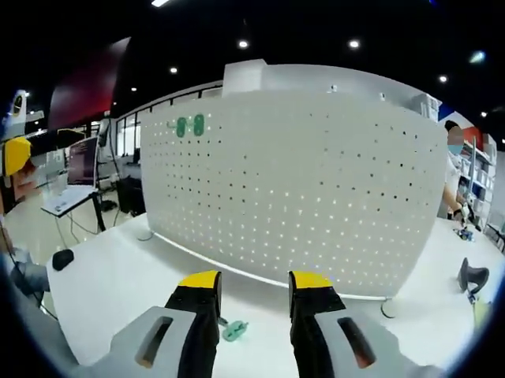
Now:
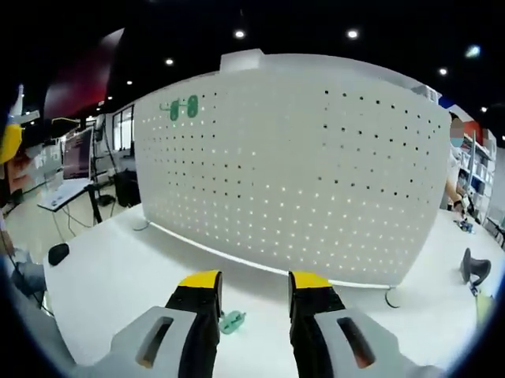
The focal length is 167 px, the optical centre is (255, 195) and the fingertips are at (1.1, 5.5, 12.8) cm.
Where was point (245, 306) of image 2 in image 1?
[247, 316]
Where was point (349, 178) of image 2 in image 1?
[346, 197]
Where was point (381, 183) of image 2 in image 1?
[377, 202]
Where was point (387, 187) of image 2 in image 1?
[382, 207]
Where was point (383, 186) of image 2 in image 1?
[379, 205]
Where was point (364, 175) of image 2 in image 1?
[361, 194]
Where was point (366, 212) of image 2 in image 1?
[363, 229]
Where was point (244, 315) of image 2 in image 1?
[247, 325]
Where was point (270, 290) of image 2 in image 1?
[271, 300]
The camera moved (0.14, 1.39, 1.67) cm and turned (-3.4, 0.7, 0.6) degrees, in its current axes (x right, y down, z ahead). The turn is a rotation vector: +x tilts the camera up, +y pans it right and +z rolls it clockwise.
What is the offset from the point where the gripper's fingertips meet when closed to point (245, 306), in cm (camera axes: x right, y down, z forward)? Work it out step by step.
Match in image 1: (247, 316)
Lens distortion: too large to triangulate
Estimated depth ≈ 23.3 cm
Right of the camera ≈ -1.7 cm
Down from the camera ≈ 18.7 cm
Offset = (right, down, depth) - fingertips = (-1.7, 18.7, 23.3) - (1.1, 5.5, 12.8) = (-2.8, 13.2, 10.5) cm
Is that point where the fingertips would close? no
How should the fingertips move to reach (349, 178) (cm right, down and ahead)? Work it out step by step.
Match in image 1: (346, 197)
Lens distortion: too large to triangulate
Estimated depth ≈ 21.2 cm
Right of the camera ≈ 13.5 cm
Down from the camera ≈ -2.4 cm
Offset = (right, down, depth) - fingertips = (13.5, -2.4, 21.2) - (1.1, 5.5, 12.8) = (12.4, -7.9, 8.4) cm
Is that point where the fingertips would close? no
